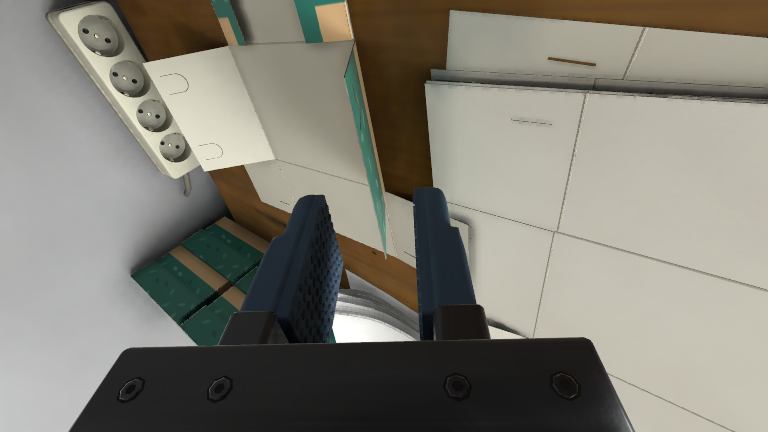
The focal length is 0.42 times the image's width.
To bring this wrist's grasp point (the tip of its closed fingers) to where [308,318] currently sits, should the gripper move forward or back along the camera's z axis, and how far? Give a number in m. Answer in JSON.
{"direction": "back", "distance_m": 0.037}

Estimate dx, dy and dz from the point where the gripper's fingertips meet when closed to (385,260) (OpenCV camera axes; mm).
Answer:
(5, 37, 185)

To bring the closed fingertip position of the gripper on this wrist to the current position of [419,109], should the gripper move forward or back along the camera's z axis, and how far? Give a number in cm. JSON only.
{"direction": "forward", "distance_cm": 6.2}

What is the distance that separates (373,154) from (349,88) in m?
0.07

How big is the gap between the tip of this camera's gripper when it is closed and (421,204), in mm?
28

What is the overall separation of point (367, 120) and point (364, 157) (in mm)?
48

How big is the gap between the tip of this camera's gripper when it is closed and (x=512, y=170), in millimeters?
86

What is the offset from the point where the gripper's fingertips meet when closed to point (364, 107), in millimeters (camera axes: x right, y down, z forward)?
(-8, -68, 60)

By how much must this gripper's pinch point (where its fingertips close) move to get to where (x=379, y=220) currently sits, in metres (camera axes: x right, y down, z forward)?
(0.001, -0.003, 0.055)

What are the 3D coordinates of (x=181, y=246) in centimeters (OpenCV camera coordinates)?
(-31.2, 4.7, 51.5)

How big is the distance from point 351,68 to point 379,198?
7.6 cm

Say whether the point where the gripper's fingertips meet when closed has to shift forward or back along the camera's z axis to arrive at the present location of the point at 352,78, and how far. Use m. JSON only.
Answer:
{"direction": "forward", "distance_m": 0.025}

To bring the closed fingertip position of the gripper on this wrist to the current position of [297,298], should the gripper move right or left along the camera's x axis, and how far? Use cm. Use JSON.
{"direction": "left", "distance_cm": 1.9}

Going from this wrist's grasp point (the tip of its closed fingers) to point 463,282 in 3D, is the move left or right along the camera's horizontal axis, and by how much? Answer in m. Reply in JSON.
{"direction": "right", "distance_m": 0.023}

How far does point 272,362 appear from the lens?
0.07 m

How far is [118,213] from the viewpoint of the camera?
0.45m

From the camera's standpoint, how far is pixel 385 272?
1.084 ft

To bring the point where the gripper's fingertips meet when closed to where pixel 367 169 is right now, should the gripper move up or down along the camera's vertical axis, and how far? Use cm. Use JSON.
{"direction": "up", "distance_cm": 2.8}

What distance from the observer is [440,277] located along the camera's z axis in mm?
84

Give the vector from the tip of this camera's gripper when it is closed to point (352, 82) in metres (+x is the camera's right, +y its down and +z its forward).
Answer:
(-0.011, -0.067, 0.023)
